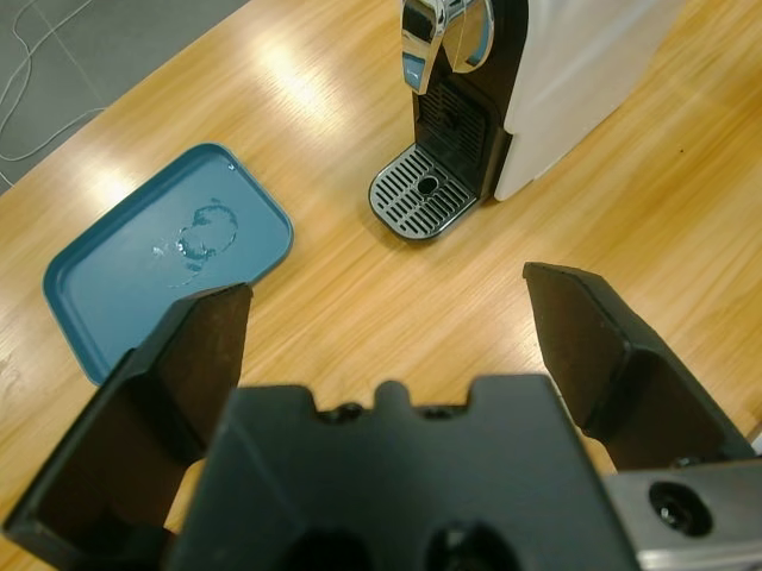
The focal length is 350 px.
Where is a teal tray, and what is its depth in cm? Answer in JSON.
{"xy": [108, 299], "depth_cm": 35.3}
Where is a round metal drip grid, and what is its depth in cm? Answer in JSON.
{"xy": [423, 190], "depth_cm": 32.0}
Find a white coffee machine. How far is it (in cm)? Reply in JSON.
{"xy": [572, 60], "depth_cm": 20.3}
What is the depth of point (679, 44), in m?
0.359
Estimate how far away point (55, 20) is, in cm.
159.2
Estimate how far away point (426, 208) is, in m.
0.317
